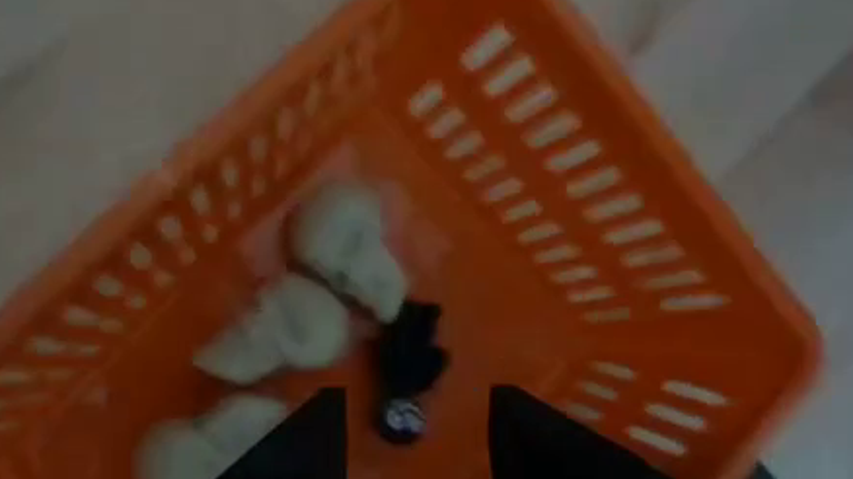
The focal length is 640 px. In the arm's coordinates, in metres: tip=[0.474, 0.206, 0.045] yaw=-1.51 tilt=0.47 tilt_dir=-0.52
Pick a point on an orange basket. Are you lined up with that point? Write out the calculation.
Orange basket: at (583, 185)
Where the gripper would land: (346, 388)
Offset right in the image ≈ 0.043 m
Offset up in the image ≈ 0.045 m
Image right, in the arm's axes = (cos(yaw), sin(yaw)) = (cos(-1.51), sin(-1.51)) = (0.061, -0.998)
Image up, in the arm's axes = (-sin(yaw), cos(yaw)) = (0.998, 0.061)
Move = offset right · image right + offset up · image up = 0.043 · (0.061, -0.998) + 0.045 · (0.998, 0.061) = (0.048, -0.040) m
Goal = tip + move = (0.474, 0.206) + (0.048, -0.040) = (0.522, 0.166) m
Distance to move = √(0.048² + (-0.040)²) = 0.062 m
Lined up (within 0.02 m)? 0.062 ≥ 0.02, so no
